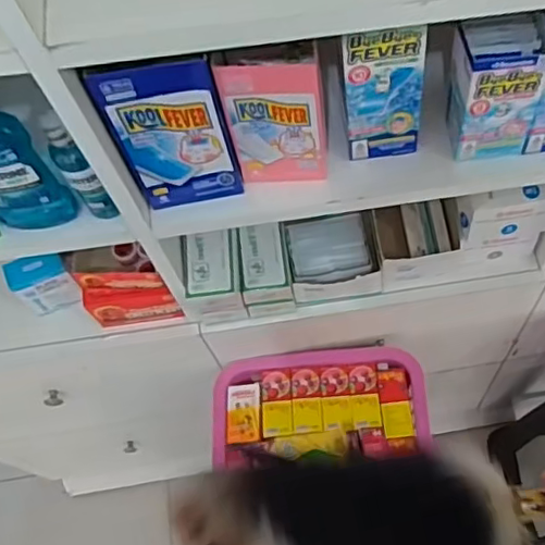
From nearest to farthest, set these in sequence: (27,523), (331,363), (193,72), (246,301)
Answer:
(193,72) → (246,301) → (331,363) → (27,523)

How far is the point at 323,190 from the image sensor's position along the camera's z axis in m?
0.68

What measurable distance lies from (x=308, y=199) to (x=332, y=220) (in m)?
0.18

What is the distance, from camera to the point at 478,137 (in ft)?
2.07

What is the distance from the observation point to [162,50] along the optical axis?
1.751 feet

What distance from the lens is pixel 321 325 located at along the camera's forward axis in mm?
965

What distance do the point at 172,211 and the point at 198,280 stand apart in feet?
0.36

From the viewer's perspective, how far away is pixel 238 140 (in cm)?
63.6

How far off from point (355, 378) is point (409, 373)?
8.2 cm

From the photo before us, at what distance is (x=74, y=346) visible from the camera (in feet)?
3.85

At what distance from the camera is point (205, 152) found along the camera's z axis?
62.6 cm

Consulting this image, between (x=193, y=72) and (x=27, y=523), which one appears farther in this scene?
(x=27, y=523)

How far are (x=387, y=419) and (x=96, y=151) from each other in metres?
0.52

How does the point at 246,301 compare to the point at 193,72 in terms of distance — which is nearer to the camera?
the point at 193,72

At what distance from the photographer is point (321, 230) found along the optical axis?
862 millimetres

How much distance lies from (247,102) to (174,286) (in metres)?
0.26

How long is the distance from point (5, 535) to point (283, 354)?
0.89 meters

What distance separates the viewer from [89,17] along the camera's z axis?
0.52 meters

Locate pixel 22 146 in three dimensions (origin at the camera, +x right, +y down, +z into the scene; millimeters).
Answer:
(-214, -103, 613)

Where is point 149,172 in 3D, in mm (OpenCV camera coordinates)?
(-111, -88, 638)

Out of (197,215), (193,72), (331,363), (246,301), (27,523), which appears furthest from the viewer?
(27,523)

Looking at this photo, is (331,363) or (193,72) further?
(331,363)

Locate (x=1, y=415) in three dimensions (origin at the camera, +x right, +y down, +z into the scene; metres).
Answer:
(-0.473, 0.266, 1.151)
